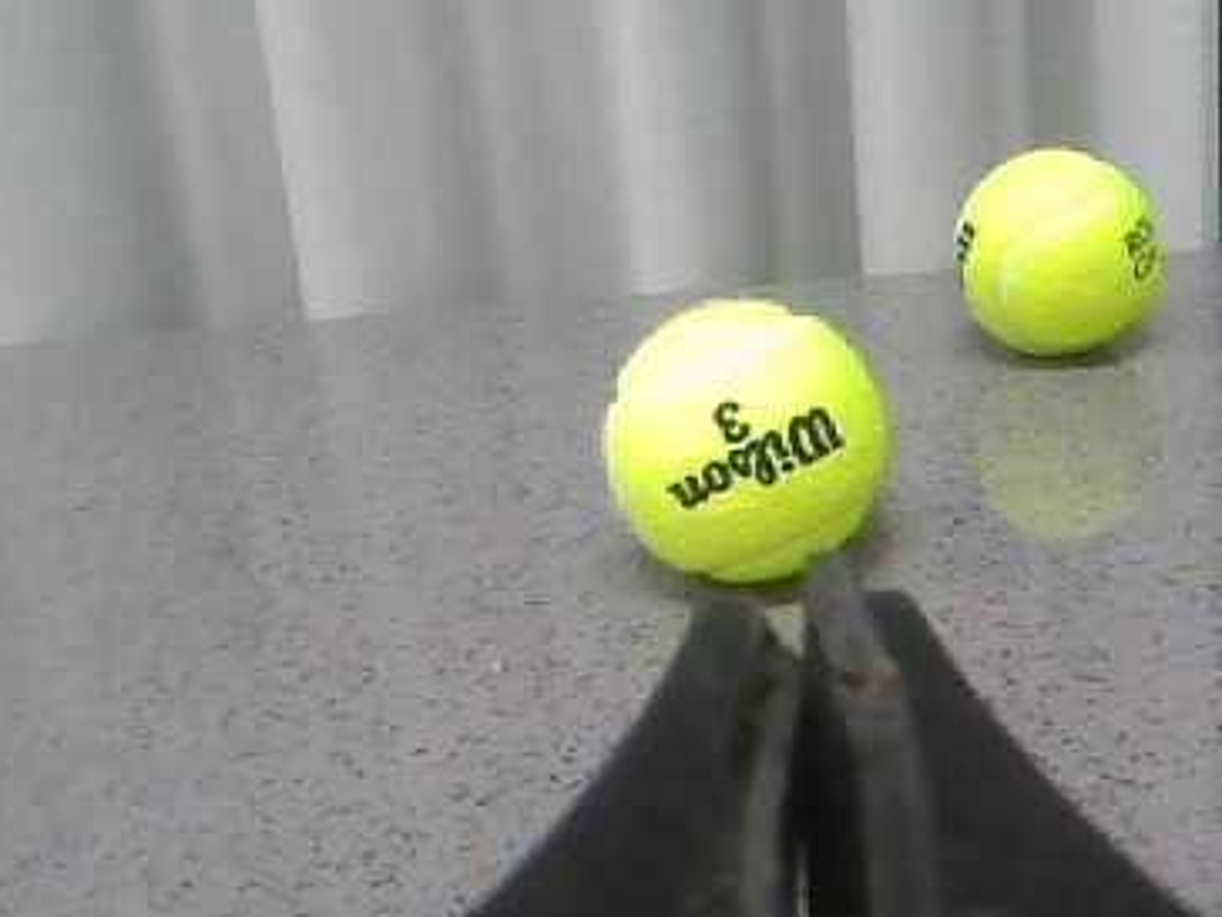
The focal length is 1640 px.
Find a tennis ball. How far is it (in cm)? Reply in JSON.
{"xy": [750, 418], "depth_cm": 37.2}
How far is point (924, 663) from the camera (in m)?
0.103
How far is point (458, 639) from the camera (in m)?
0.387
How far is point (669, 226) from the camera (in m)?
0.663
